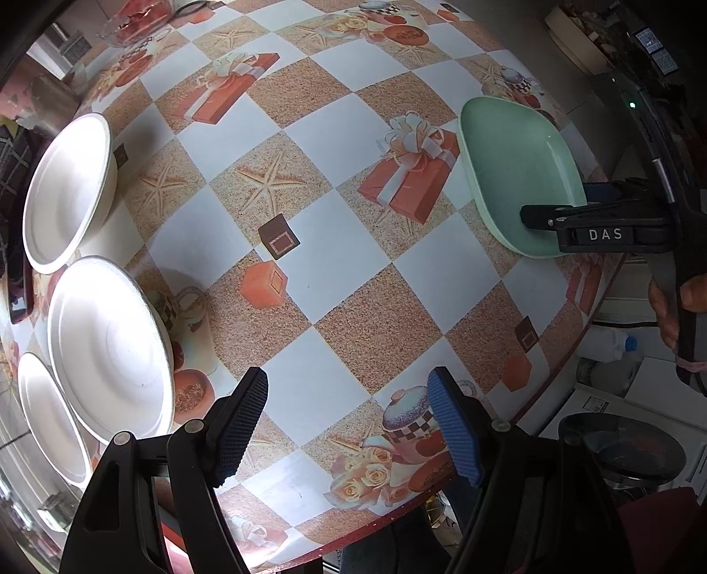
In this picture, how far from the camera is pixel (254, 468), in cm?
18.5 centimetres

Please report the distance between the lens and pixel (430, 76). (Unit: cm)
18.9 centimetres

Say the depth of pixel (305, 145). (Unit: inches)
7.1 inches

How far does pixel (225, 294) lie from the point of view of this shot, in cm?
17.9 centimetres

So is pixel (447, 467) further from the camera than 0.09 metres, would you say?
yes

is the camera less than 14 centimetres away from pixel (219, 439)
yes

